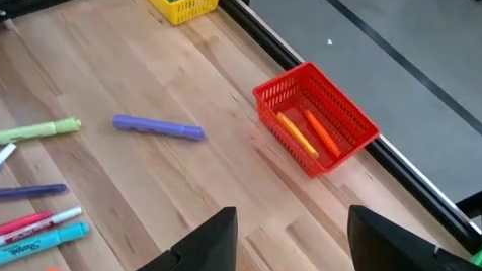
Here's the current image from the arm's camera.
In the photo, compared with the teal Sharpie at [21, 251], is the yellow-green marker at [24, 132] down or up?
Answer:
up
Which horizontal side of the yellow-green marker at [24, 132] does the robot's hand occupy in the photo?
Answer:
right
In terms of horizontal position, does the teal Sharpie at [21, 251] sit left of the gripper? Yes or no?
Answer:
yes
